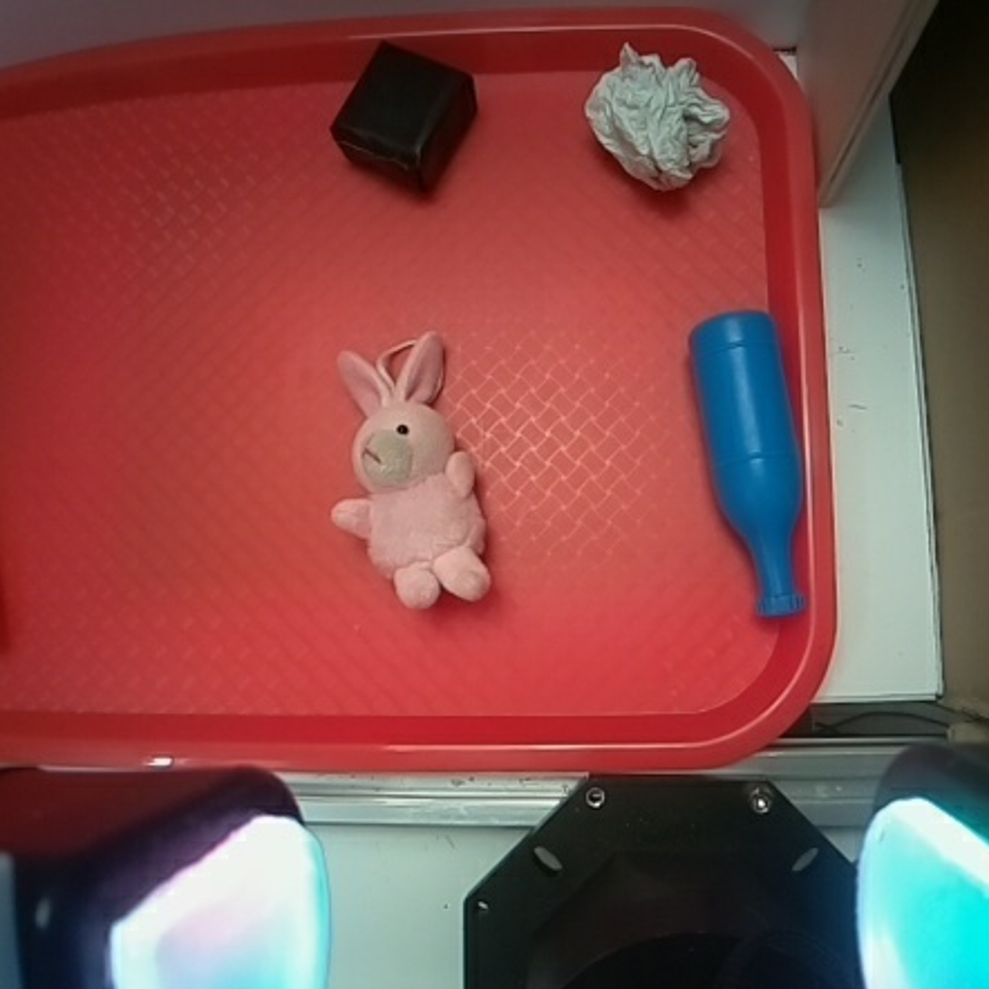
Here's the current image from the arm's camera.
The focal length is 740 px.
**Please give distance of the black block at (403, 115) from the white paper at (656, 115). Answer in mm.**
approximately 98 mm

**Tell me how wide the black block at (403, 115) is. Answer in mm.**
approximately 46 mm

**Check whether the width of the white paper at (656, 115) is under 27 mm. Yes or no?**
no

